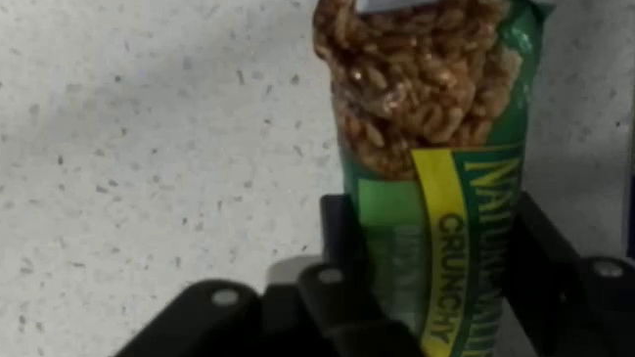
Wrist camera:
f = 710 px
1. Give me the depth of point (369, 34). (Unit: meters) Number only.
0.137
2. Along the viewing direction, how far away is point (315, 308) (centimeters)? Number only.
11.7
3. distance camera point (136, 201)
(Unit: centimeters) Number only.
20.4
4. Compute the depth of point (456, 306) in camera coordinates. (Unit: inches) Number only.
6.2
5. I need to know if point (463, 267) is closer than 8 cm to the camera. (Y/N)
N
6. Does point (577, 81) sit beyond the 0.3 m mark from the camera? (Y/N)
N
